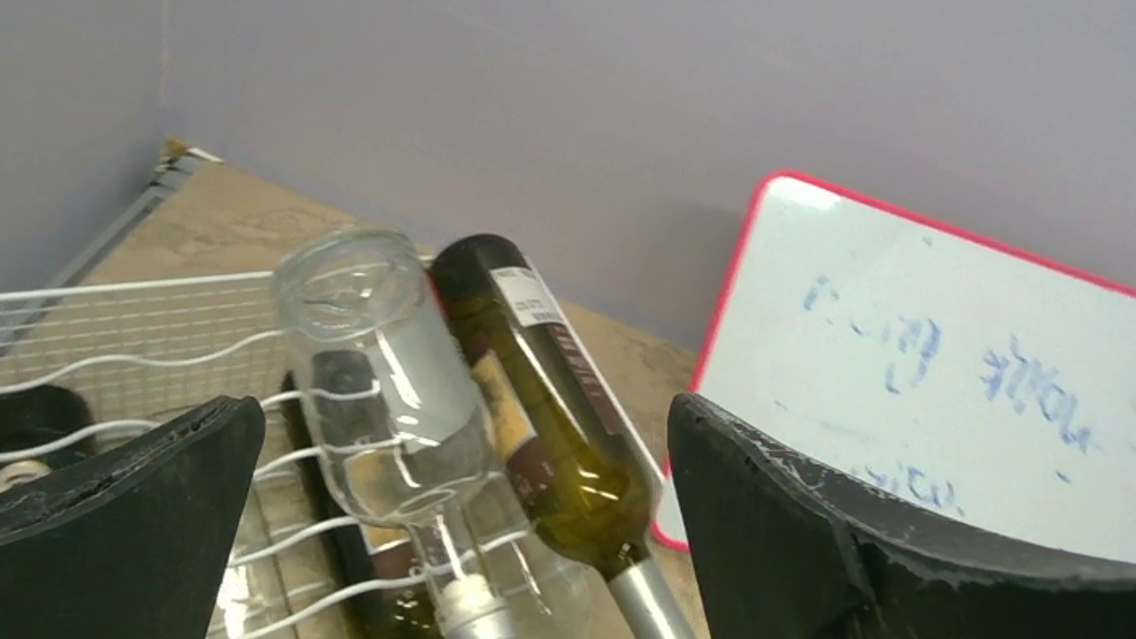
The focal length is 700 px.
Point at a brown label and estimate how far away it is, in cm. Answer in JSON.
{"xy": [608, 411], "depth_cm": 38.8}
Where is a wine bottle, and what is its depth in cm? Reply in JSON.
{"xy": [21, 419], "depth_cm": 38.2}
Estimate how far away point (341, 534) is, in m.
0.412
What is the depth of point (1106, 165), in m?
0.543
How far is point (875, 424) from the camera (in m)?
0.536
